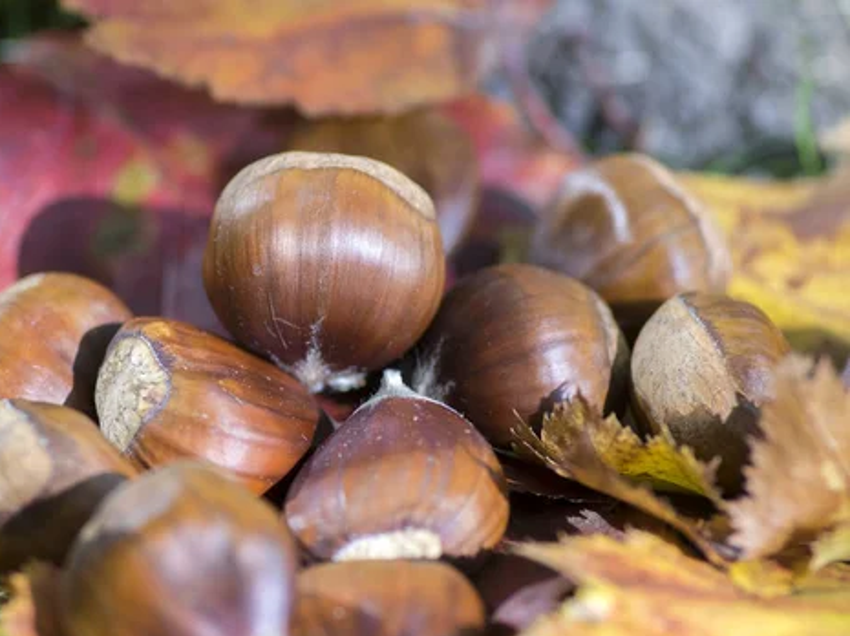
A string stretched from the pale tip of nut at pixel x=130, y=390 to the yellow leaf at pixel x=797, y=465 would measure 8.4 centimetres.
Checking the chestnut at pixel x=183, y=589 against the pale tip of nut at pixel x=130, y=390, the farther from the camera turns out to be the pale tip of nut.
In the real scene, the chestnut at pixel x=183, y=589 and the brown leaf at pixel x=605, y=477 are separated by 5.7 centimetres, point to point.
